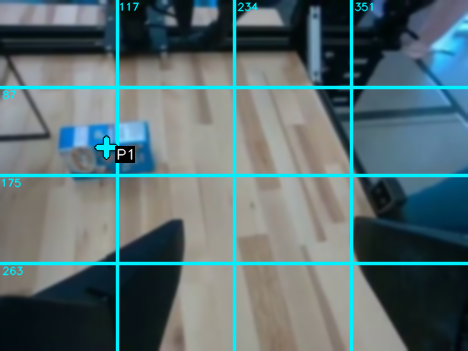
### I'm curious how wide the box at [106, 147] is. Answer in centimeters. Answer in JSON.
{"estimate_cm": 8.2}

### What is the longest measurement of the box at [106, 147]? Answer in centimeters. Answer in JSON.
{"estimate_cm": 12.0}

